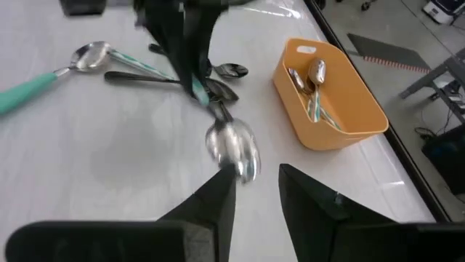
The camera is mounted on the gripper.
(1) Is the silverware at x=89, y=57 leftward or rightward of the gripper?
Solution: Left
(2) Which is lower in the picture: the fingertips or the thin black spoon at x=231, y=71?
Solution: The fingertips
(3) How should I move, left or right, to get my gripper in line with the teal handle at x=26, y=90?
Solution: Left
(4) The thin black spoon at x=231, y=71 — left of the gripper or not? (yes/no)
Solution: Yes
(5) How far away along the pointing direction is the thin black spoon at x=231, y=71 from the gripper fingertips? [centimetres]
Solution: 32.3 centimetres
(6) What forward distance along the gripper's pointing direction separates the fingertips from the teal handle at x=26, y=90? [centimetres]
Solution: 16.3 centimetres
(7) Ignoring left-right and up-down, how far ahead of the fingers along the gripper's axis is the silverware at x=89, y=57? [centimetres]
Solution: 23.0 centimetres
